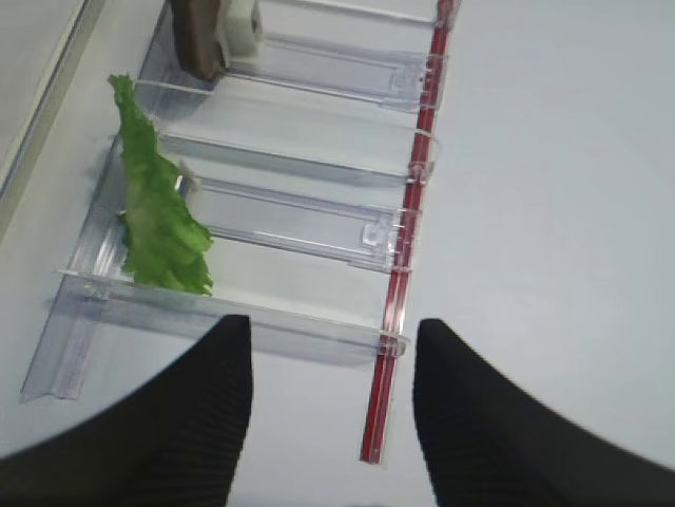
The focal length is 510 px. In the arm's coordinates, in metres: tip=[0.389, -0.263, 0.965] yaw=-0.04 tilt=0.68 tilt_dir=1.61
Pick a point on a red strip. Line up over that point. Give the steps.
Red strip: pixel (383, 377)
Where the gripper would land: (355, 374)
Error right in the picture ~ 0.015 m
Error up in the picture ~ -0.002 m
Picture right, in the arm's axes = (cos(yaw), sin(yaw)) = (cos(-0.04), sin(-0.04)) = (0.999, -0.040)
Picture up, in the arm's axes = (-sin(yaw), cos(yaw)) = (0.040, 0.999)
Move = error right * picture right + error up * picture up = 0.015 * (0.999, -0.040) + (-0.002) * (0.040, 0.999) = (0.015, -0.003) m
Goal = tip + move = (0.389, -0.263) + (0.015, -0.003) = (0.404, -0.266) m
Length of the move = sqrt(0.015**2 + (-0.003)**2) = 0.015 m
Lined up before moving (within 0.02 m)? 0.015 < 0.02, so yes
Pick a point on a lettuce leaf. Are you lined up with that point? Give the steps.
Lettuce leaf: pixel (167, 243)
Where the gripper would land: (355, 374)
Error right in the picture ~ -0.086 m
Error up in the picture ~ 0.056 m
Picture right, in the arm's axes = (cos(yaw), sin(yaw)) = (cos(-0.04), sin(-0.04)) = (0.999, -0.040)
Picture up, in the arm's axes = (-sin(yaw), cos(yaw)) = (0.040, 0.999)
Move = error right * picture right + error up * picture up = -0.086 * (0.999, -0.040) + 0.056 * (0.040, 0.999) = (-0.084, 0.059) m
Goal = tip + move = (0.389, -0.263) + (-0.084, 0.059) = (0.305, -0.204) m
Length of the move = sqrt((-0.084)**2 + 0.059**2) = 0.103 m
Lined up (within 0.02 m)? 0.103 >= 0.02, so no
